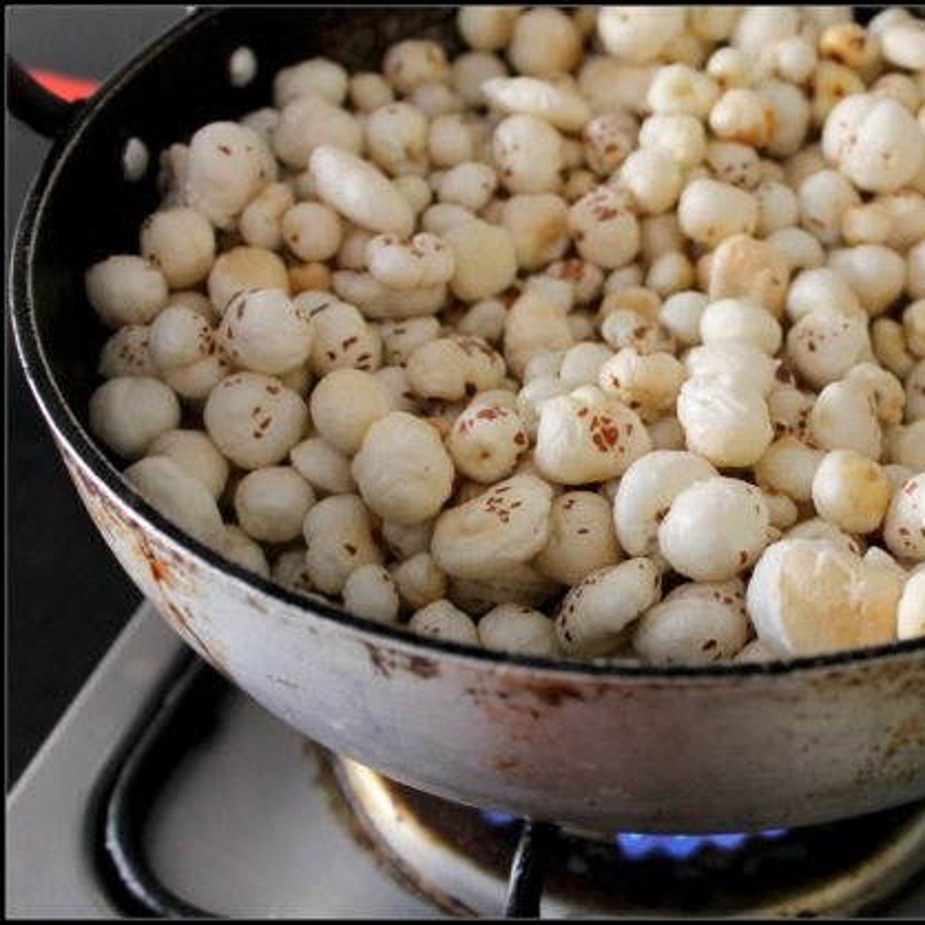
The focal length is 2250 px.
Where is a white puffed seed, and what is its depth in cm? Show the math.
Pixel: (822, 598)
Opposite edges: (749, 596), (897, 600)
Size in pixels = sqrt((897 - 749)**2 + (600 - 596)**2) = 148 px
Physical size ~ 2.7 cm
Distance = focal length * physical size / size in pixels = 2250 * 2.7 / 148 = 41.0 cm
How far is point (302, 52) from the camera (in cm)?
53.2
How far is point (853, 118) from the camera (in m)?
0.509
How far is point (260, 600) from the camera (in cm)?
37.5
